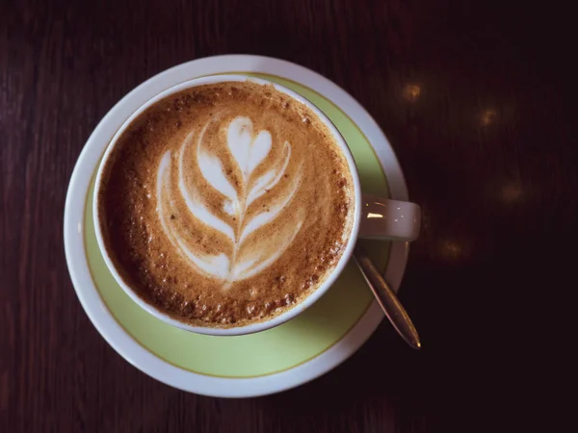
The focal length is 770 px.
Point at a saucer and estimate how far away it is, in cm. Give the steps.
Pixel: (258, 349)
Edges: (148, 372), (356, 104)
Size in pixels = sqrt((356 - 148)**2 + (372 - 104)**2) = 339 px
Real size ~ 15.0 cm
Distance = focal length * real size / size in pixels = 770 * 15.0 / 339 = 34.1 cm
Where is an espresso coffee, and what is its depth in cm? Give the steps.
Pixel: (226, 203)
Edges: (103, 234), (350, 172)
Size in pixels = sqrt((350 - 103)**2 + (234 - 172)**2) = 255 px
Real size ~ 10.8 cm
Distance = focal length * real size / size in pixels = 770 * 10.8 / 255 = 32.6 cm
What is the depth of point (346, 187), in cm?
32.7
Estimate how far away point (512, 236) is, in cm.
38.1
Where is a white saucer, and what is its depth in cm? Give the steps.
Pixel: (121, 332)
Edges: (185, 390), (263, 58)
Size in pixels = sqrt((263 - 185)**2 + (390 - 58)**2) = 341 px
Real size ~ 15.1 cm
Distance = focal length * real size / size in pixels = 770 * 15.1 / 341 = 34.1 cm
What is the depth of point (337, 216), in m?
0.327
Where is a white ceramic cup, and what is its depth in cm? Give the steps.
Pixel: (364, 216)
Edges: (95, 205), (419, 222)
Size in pixels = sqrt((419 - 95)**2 + (222 - 205)**2) = 324 px
Real size ~ 13.3 cm
Distance = focal length * real size / size in pixels = 770 * 13.3 / 324 = 31.6 cm
